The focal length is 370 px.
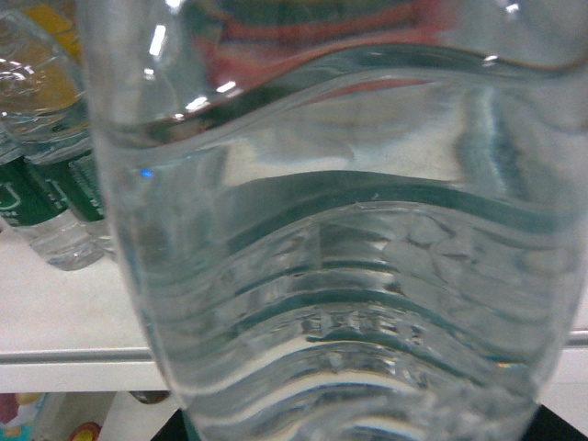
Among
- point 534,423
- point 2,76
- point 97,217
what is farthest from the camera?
point 97,217

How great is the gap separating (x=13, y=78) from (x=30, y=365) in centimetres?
21.5

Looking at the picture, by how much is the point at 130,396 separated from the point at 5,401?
0.522ft

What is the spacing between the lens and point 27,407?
1.619 feet

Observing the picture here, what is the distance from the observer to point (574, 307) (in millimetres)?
207

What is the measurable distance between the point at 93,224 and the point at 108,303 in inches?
2.77

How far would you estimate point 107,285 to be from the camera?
329 millimetres

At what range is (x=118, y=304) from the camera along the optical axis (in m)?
0.31

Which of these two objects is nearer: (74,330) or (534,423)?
(534,423)

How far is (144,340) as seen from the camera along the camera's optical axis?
27.9 centimetres

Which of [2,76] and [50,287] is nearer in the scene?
[2,76]

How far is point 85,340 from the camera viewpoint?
0.29 meters

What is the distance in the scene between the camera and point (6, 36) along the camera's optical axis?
0.21 metres

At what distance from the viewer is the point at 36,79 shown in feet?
0.73

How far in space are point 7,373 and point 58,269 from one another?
9.6cm

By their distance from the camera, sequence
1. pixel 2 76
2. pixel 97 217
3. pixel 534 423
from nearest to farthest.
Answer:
pixel 534 423, pixel 2 76, pixel 97 217

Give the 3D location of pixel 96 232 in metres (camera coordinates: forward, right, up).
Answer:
(0.307, -0.172, -0.004)

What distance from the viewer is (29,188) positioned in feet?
0.89

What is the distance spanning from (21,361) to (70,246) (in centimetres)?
9.7

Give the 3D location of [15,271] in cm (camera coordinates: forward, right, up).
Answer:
(36.0, -28.3, -4.3)

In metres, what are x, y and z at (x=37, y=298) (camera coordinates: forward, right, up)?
(0.331, -0.240, -0.064)

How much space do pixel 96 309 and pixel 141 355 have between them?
7.1 cm
